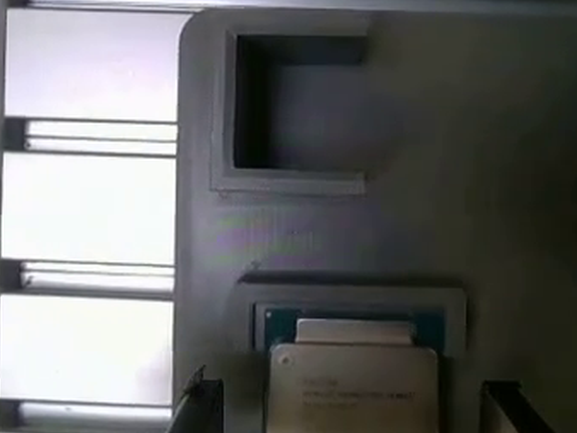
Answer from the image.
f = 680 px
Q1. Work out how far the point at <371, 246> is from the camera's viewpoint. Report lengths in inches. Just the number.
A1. 7.1

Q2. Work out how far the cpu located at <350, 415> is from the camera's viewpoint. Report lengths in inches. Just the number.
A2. 6.6

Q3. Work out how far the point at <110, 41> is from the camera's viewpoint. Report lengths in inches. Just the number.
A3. 7.3

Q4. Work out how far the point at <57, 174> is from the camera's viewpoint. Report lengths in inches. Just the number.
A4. 7.4

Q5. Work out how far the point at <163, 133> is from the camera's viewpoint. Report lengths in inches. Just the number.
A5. 7.3

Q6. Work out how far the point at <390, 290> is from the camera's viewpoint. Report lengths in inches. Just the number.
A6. 6.7

